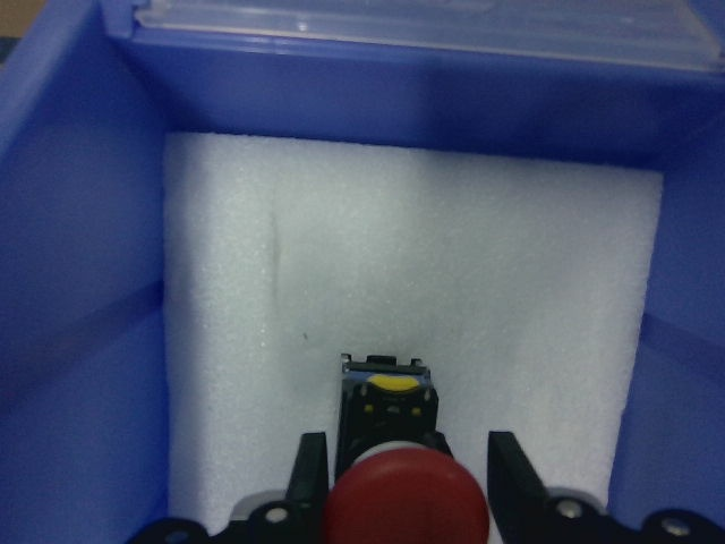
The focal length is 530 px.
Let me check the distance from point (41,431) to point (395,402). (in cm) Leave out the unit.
11.8
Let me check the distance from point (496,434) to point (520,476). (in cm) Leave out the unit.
2.1
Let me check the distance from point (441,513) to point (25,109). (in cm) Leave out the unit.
16.2
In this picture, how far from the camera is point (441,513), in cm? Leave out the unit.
13.1
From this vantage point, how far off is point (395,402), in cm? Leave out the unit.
18.6
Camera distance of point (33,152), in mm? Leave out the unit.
158
